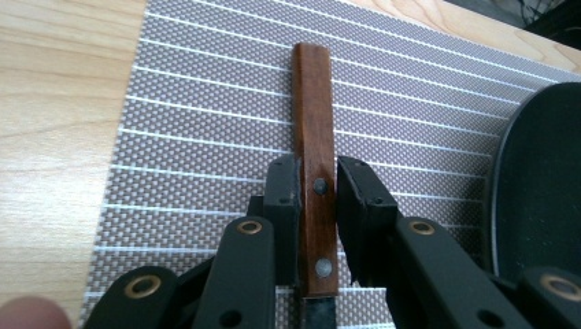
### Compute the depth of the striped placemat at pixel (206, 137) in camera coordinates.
111 millimeters.

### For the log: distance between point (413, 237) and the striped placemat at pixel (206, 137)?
79 millimeters.

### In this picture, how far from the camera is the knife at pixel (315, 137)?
102 millimeters.

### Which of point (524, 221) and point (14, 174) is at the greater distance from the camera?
Point (524, 221).

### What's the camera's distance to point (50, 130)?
95 millimeters.

